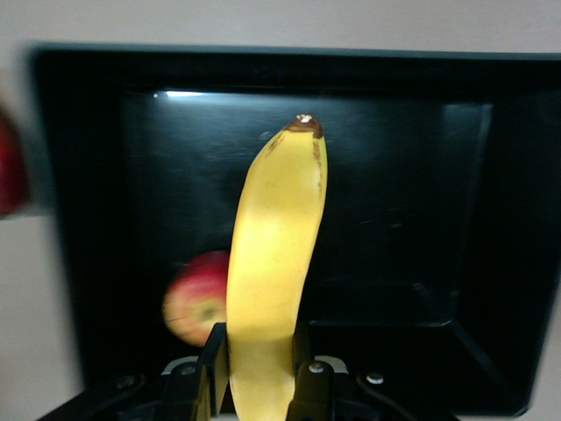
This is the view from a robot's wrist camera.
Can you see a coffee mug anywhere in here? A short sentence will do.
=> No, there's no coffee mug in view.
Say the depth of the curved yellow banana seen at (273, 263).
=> 135 millimeters
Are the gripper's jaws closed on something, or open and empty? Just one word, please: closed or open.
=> Closed
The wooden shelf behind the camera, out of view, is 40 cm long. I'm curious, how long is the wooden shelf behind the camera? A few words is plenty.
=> 40 cm long
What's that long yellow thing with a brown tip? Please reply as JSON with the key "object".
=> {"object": "banana"}
